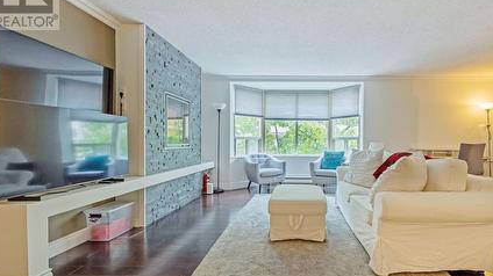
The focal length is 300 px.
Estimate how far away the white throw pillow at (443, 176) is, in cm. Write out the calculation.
Endpoints: (427, 174), (467, 174)
Real span ~ 32.3 cm
Apparent span = 467 - 427 = 40 px
Distance from the camera = focal length * real span / apparent span = 300 * 32.3 / 40 = 242.2 cm
